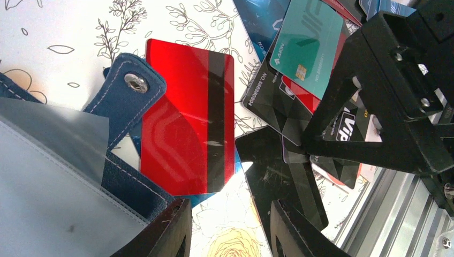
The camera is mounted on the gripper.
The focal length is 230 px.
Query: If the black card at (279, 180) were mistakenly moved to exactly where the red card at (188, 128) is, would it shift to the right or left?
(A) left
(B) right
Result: A
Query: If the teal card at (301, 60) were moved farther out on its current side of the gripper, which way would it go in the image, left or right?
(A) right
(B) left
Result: A
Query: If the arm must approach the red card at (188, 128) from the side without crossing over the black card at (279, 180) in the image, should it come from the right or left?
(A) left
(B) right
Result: A
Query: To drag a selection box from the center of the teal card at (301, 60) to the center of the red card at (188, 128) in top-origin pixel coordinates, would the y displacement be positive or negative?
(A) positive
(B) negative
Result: A
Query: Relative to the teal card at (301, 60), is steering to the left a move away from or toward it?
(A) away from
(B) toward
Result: A
